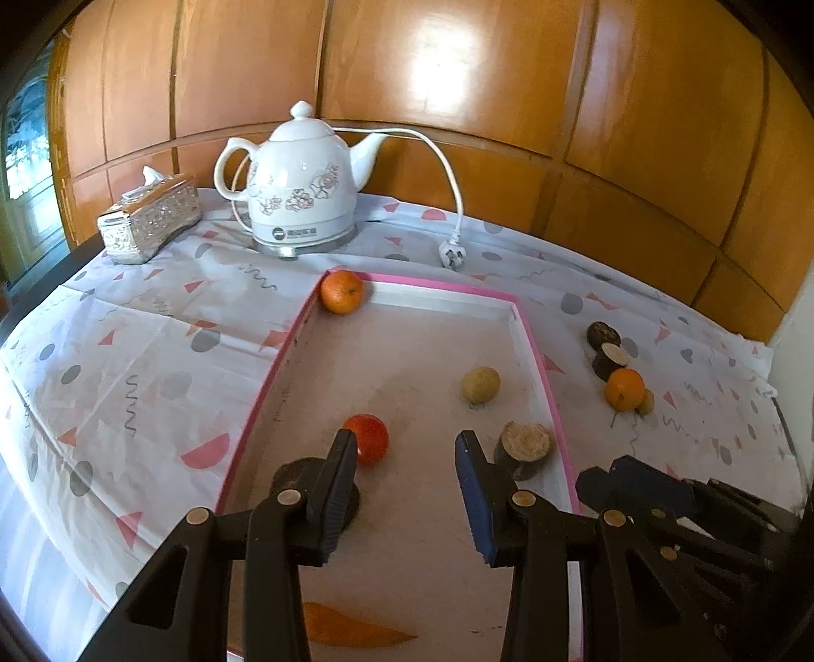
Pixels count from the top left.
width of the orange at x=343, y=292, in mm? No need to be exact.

approximately 42 mm

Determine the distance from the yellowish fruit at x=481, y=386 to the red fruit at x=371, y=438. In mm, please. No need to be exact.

approximately 88 mm

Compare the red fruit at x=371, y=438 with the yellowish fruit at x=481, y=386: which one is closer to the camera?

the red fruit

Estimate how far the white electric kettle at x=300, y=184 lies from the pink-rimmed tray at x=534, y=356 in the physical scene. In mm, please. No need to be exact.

approximately 306 mm

